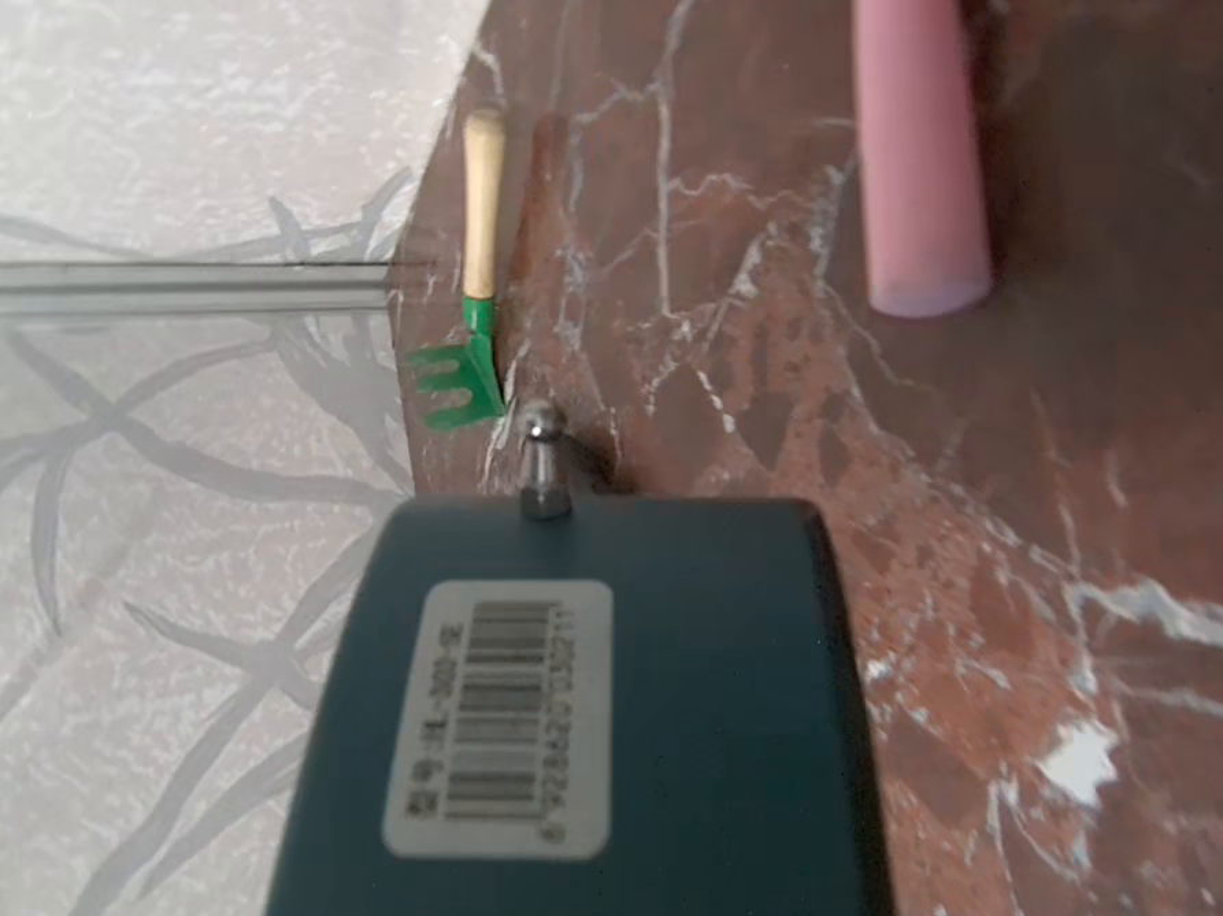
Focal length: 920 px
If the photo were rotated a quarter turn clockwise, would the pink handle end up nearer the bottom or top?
bottom
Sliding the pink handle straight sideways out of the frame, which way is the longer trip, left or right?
left
